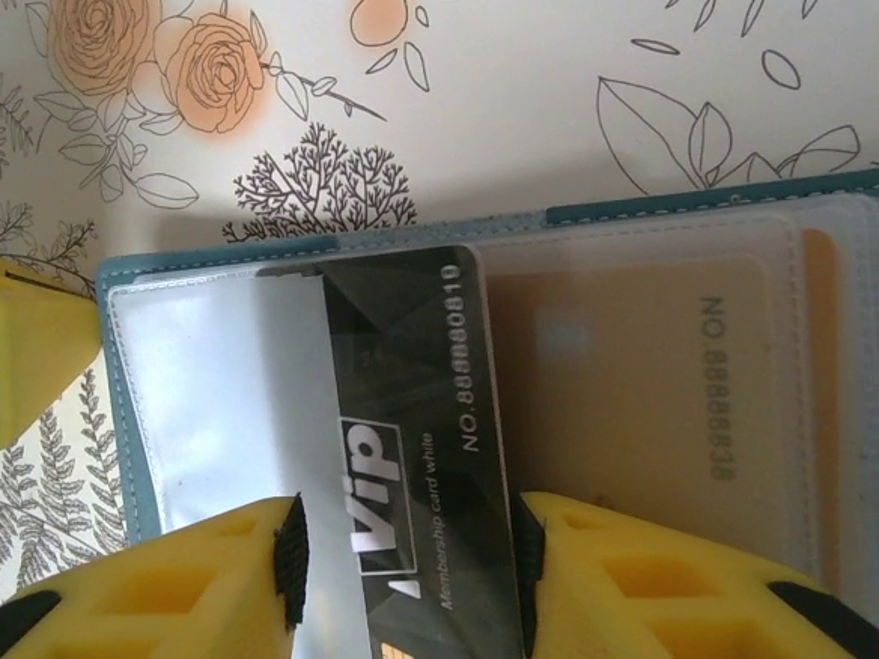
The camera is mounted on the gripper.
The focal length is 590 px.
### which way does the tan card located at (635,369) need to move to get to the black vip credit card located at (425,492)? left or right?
left

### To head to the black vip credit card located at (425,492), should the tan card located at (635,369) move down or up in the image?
down

